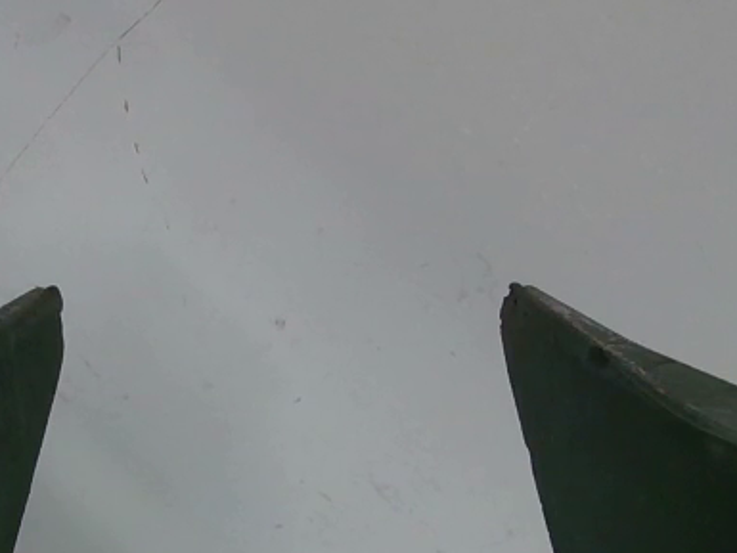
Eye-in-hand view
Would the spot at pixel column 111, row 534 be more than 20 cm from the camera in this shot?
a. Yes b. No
a
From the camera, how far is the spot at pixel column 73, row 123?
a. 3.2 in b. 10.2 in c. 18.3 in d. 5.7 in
b
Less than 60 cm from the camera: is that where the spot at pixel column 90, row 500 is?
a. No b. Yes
b
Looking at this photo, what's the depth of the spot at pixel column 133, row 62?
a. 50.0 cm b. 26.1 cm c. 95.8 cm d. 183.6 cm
b
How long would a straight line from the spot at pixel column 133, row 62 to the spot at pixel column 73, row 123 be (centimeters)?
3.1 cm
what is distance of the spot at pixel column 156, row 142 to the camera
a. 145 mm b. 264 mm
b
